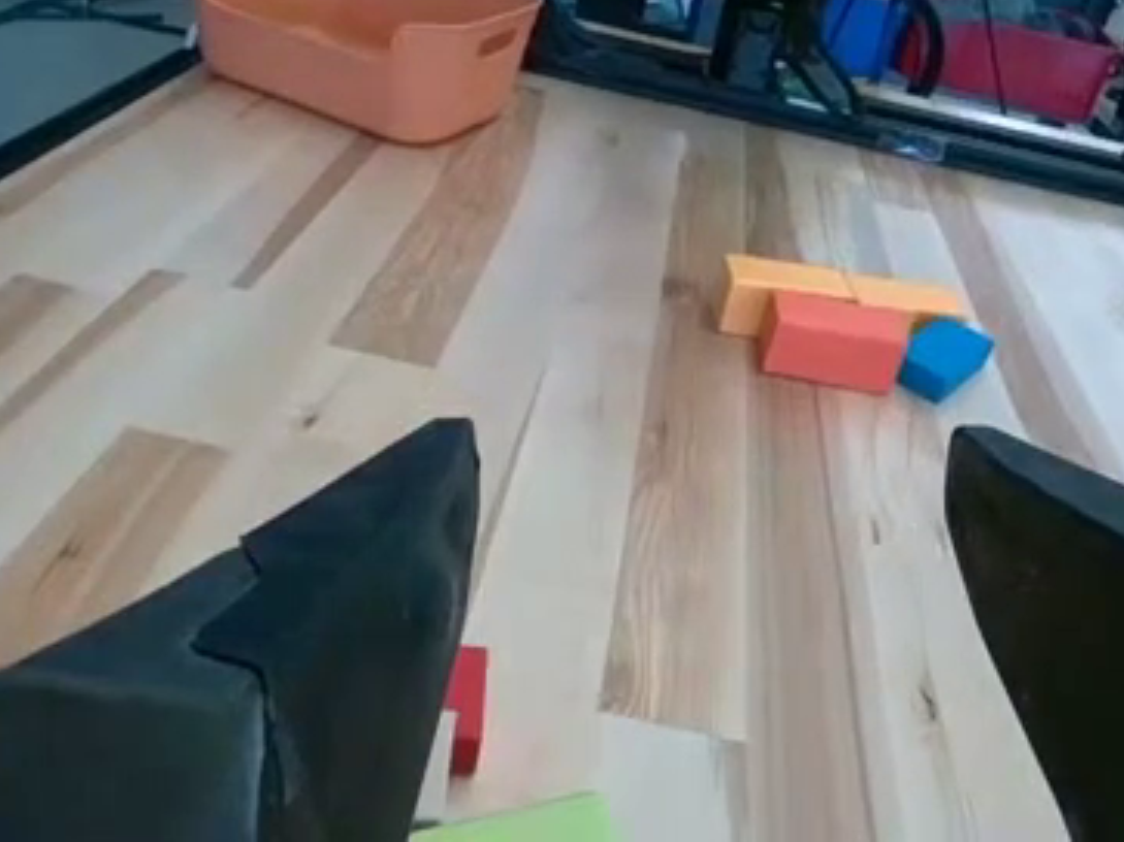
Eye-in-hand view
If this photo were cut into a left photo and a right photo, which one, left or right, would the red block near (x=834, y=342) mostly fit into?
right
To get rid of the red block near (x=834, y=342) with a single half-width crop, which side should I cut away, right or left?
right
